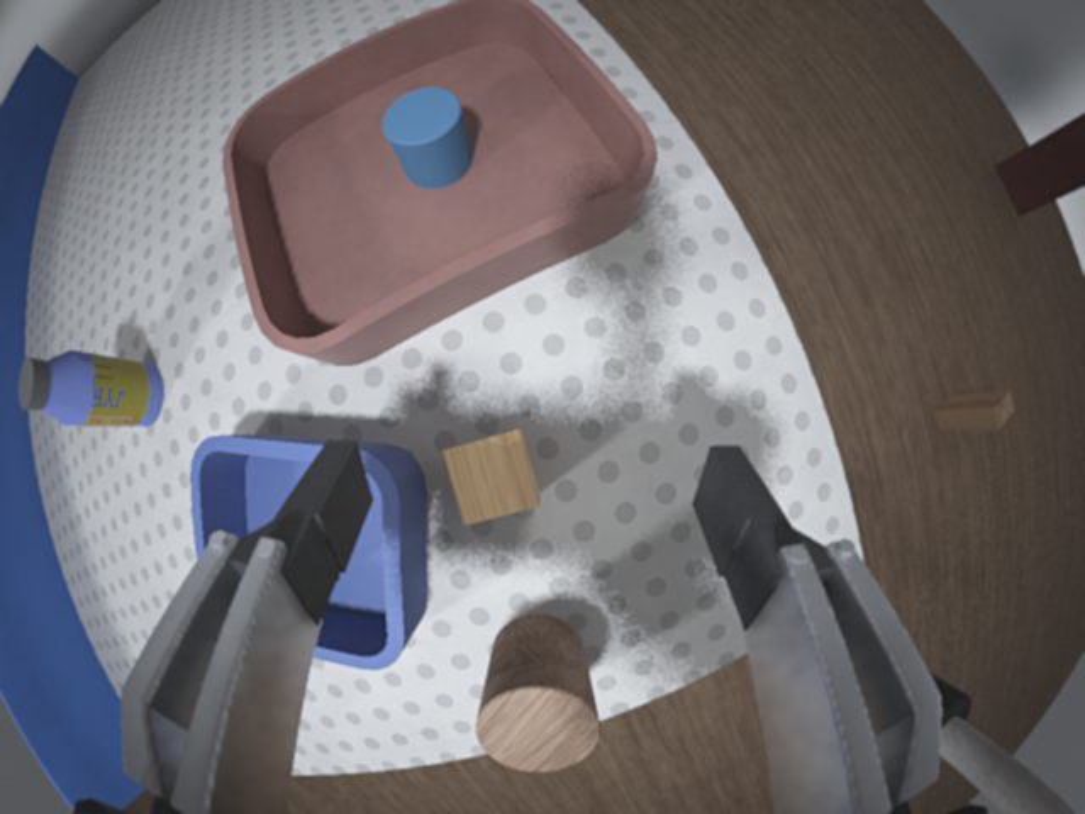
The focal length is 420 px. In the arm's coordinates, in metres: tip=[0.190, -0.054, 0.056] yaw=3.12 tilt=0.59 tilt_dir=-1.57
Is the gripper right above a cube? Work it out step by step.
Cube: at (492, 477)
Going straight down, the gripper lands at: (536, 454)
Gap right in the image ≈ -0.018 m
Gap up in the image ≈ -0.008 m
Image right, in the arm's axes = (cos(yaw), sin(yaw)) = (cos(3.12), sin(3.12)) = (-1.000, 0.022)
Image up, in the arm's axes = (-sin(yaw), cos(yaw)) = (-0.022, -1.000)
Move = gap right × image right + gap up × image up = -0.018 × (-1.000, 0.022) + (-0.008) × (-0.022, -1.000) = (0.018, 0.008) m
Goal = tip + move = (0.190, -0.054) + (0.018, 0.008) = (0.208, -0.046) m
Distance to move = √(0.018² + 0.008²) = 0.01970 m
Lined up (within 0.02 m)? 0.01970 < 0.02, so yes
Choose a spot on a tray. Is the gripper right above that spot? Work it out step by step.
Tray: at (358, 594)
Going straight down, the gripper lands at: (536, 454)
Gap right in the image ≈ -0.100 m
Gap up in the image ≈ -0.085 m
Image right, in the arm's axes = (cos(yaw), sin(yaw)) = (cos(3.12), sin(3.12)) = (-1.000, 0.022)
Image up, in the arm's axes = (-sin(yaw), cos(yaw)) = (-0.022, -1.000)
Move = gap right × image right + gap up × image up = -0.100 × (-1.000, 0.022) + (-0.085) × (-0.022, -1.000) = (0.102, 0.083) m
Goal = tip + move = (0.190, -0.054) + (0.102, 0.083) = (0.292, 0.029) m
Distance to move = √(0.102² + 0.083²) = 0.132 m
Lined up (within 0.02 m)? 0.132 ≥ 0.02, so no
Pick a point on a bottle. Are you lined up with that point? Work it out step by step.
Bottle: at (92, 390)
Going straight down, the gripper lands at: (536, 454)
Gap right in the image ≈ -0.268 m
Gap up in the image ≈ 0.026 m
Image right, in the arm's axes = (cos(yaw), sin(yaw)) = (cos(3.12), sin(3.12)) = (-1.000, 0.022)
Image up, in the arm's axes = (-sin(yaw), cos(yaw)) = (-0.022, -1.000)
Move = gap right × image right + gap up × image up = -0.268 × (-1.000, 0.022) + 0.026 × (-0.022, -1.000) = (0.267, -0.032) m
Goal = tip + move = (0.190, -0.054) + (0.267, -0.032) = (0.457, -0.086) m
Distance to move = √(0.267² + (-0.032)²) = 0.269 m
Lined up (within 0.02 m)? 0.269 ≥ 0.02, so no
